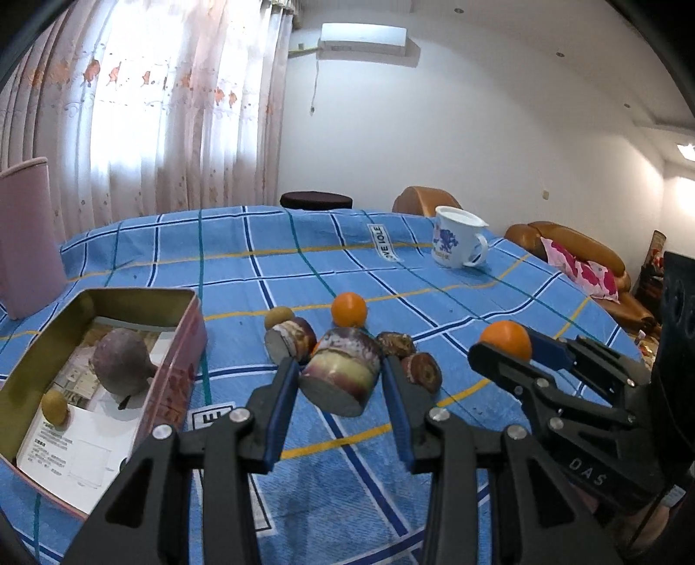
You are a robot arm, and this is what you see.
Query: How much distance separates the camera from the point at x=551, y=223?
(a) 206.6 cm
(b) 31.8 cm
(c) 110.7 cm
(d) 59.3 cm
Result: a
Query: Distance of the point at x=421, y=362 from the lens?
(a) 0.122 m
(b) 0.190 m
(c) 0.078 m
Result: b
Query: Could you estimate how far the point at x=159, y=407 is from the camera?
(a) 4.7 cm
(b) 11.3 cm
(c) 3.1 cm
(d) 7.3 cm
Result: b
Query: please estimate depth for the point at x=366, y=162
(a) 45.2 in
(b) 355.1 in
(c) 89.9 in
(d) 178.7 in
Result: c
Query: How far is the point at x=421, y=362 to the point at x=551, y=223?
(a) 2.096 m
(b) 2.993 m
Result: b
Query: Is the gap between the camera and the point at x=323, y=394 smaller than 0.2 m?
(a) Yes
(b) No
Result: a
